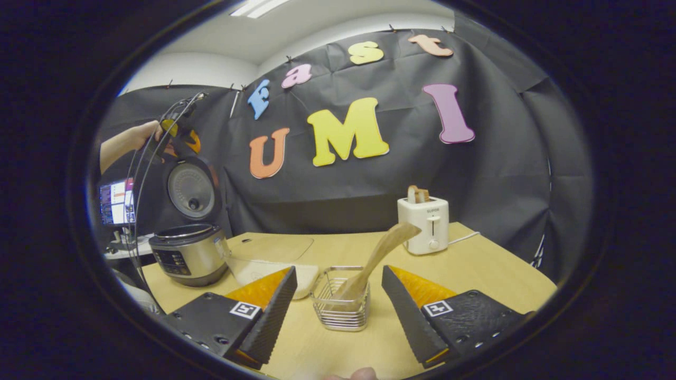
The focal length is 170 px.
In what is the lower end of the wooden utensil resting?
In the wire basket
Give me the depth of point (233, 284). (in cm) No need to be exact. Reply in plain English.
Its depth is about 35 cm.
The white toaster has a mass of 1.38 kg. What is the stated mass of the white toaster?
1.38 kg
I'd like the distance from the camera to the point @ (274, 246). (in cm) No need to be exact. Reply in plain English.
Its depth is about 70 cm.
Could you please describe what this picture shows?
A fisheye view shows two gripper fingers over a wooden table holding several kitchen items, with colourful letters mounted on a dark backdrop behind it.
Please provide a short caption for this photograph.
Gripper facing a tabletop kitchen setup
